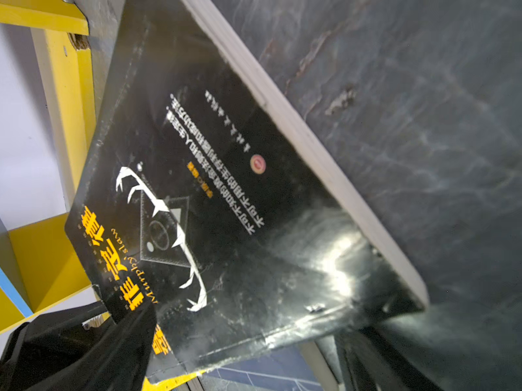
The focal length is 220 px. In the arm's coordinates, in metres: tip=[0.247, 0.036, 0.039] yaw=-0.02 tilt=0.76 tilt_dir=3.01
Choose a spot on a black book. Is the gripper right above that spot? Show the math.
Black book: at (222, 223)
Where the gripper would land: (247, 307)
Offset right in the picture ≈ -0.015 m
Offset up in the picture ≈ 0.033 m
Picture right, in the arm's axes = (cos(yaw), sin(yaw)) = (cos(-0.02), sin(-0.02)) = (1.000, -0.020)
Picture up, in the arm's axes = (-sin(yaw), cos(yaw)) = (0.020, 1.000)
Move = offset right × picture right + offset up × picture up = -0.015 × (1.000, -0.020) + 0.033 × (0.020, 1.000) = (-0.014, 0.033) m
Goal = tip + move = (0.247, 0.036) + (-0.014, 0.033) = (0.233, 0.069) m
Distance to move = √((-0.014)² + 0.033²) = 0.036 m
Lined up (within 0.02 m)? 0.036 ≥ 0.02, so no
